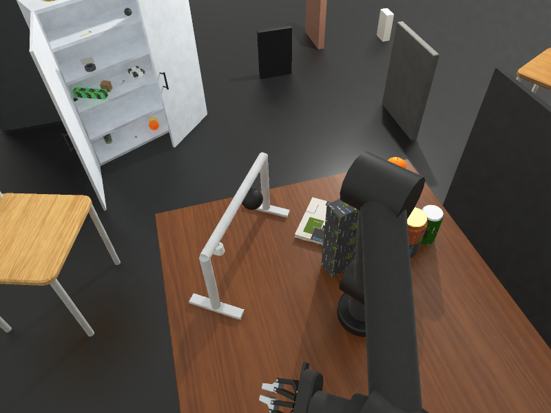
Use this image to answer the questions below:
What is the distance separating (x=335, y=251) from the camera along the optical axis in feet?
3.912

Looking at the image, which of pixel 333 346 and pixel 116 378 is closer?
pixel 333 346

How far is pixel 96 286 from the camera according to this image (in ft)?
6.823

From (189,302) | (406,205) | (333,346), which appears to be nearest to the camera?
(406,205)

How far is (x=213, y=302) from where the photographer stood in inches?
46.63

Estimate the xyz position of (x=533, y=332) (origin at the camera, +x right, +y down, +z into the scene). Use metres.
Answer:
(0.689, 0.338, 1.157)

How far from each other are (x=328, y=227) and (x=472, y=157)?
2.732 feet

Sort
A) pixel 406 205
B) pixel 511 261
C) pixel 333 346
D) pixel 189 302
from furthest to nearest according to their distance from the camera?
1. pixel 511 261
2. pixel 189 302
3. pixel 333 346
4. pixel 406 205

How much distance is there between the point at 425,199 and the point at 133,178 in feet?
5.748

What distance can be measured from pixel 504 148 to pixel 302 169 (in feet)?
4.186

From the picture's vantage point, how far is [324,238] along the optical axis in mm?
1217

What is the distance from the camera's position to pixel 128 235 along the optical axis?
228.7cm

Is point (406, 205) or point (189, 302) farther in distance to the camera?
point (189, 302)

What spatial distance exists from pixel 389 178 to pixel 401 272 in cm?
15.8

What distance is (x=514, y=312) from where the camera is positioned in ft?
3.934

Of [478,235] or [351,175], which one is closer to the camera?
[351,175]

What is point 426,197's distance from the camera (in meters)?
1.501

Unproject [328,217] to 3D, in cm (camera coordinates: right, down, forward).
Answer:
(14.1, 2.8, 114.0)

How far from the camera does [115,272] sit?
212.8cm

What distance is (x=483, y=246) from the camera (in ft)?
5.665

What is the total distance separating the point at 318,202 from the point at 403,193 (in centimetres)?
76.2

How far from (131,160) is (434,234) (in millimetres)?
1989

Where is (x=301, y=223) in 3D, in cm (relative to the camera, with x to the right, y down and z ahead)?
(8.4, 5.5, 141.5)
